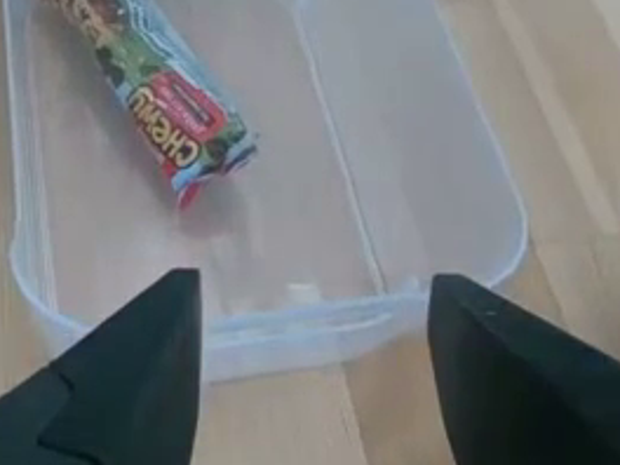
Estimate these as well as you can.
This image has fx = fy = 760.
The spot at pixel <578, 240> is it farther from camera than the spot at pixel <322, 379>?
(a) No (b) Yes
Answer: b
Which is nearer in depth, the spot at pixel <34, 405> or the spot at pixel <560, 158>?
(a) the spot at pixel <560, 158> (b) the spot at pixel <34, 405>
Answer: b
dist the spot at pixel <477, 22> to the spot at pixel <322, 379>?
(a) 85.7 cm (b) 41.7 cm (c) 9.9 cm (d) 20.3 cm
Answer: d
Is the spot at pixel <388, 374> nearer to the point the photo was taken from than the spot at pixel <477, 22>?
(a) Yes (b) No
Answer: a
